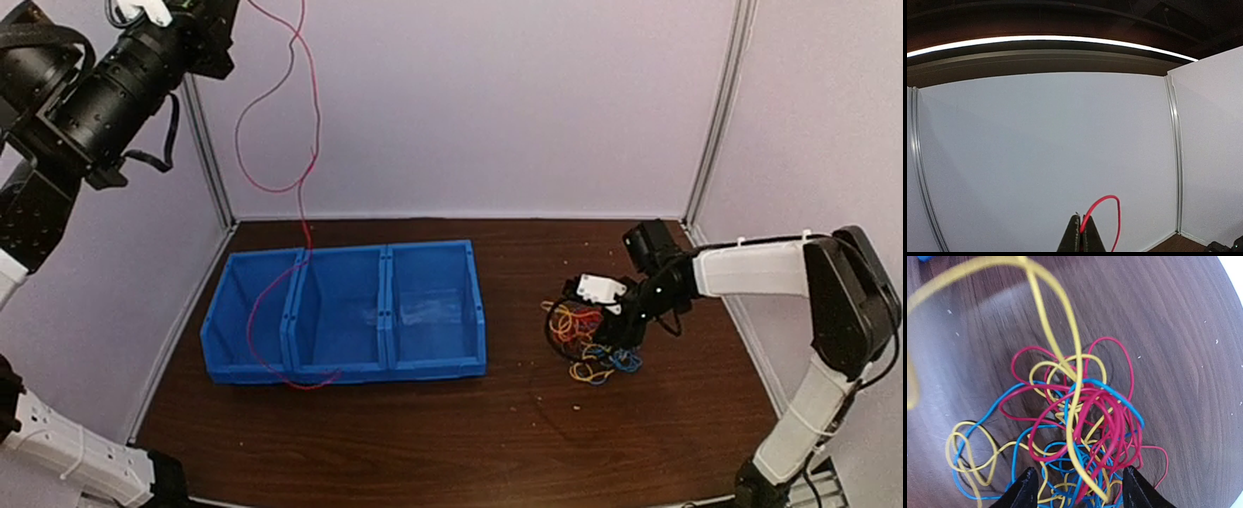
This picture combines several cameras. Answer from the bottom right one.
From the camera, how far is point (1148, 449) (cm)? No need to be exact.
around 15 cm
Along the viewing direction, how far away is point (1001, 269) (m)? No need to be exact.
around 0.12 m
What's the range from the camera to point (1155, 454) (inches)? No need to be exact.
around 6 in
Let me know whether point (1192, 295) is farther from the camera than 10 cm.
yes
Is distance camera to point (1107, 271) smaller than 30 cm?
yes
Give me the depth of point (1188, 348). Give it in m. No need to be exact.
around 0.16 m
